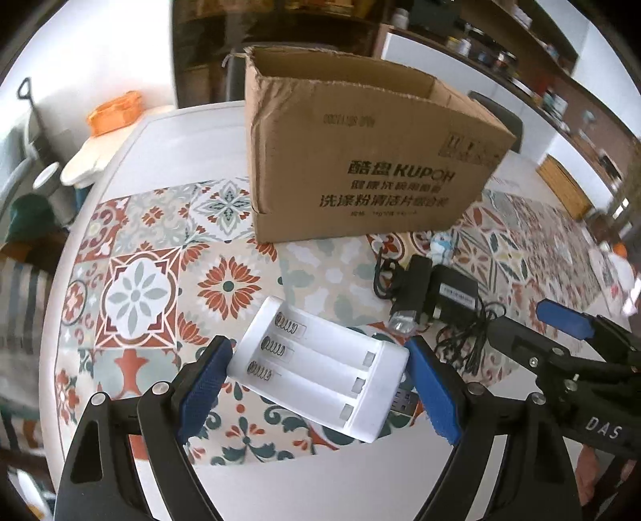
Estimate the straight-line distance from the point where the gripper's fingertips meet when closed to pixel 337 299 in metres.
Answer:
0.077

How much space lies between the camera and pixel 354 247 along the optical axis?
23.7 centimetres

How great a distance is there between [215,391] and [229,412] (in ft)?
0.257

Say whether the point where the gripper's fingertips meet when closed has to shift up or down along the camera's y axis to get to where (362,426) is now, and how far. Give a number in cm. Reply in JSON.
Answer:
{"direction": "down", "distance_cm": 2.9}

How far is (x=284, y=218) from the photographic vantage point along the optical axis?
195 millimetres

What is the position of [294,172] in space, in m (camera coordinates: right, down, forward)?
(-0.016, -0.067, 0.156)

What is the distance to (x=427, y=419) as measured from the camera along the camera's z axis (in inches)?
6.23

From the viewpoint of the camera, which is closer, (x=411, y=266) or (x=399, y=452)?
(x=399, y=452)

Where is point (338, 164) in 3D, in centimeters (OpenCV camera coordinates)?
(1.4, -7.4, 15.7)

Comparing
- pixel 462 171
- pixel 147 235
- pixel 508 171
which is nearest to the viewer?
pixel 462 171

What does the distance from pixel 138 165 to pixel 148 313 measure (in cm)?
25.3

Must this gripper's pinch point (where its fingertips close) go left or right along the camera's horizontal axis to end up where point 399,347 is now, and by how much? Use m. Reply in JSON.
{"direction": "right", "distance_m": 0.037}

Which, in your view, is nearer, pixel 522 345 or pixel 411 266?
pixel 522 345

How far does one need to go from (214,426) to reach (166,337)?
7.8 centimetres

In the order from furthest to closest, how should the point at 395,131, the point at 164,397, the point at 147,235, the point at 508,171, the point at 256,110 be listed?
the point at 508,171 → the point at 147,235 → the point at 395,131 → the point at 256,110 → the point at 164,397

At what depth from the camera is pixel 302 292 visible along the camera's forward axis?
203mm

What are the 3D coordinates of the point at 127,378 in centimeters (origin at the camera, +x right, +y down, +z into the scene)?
(-15.1, 8.4, 13.8)

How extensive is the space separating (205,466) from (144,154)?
0.413 m

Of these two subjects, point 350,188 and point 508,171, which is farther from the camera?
point 508,171

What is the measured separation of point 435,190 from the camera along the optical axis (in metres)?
0.198

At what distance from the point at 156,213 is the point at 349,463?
300 mm

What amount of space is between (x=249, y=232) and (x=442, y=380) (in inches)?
8.03

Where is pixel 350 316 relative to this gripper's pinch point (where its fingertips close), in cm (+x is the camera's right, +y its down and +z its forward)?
(2.7, 0.1, 6.8)

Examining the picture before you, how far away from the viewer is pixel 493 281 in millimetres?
245

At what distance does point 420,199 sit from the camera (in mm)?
208

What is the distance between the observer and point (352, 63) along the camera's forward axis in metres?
0.193

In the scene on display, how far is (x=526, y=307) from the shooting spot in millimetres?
233
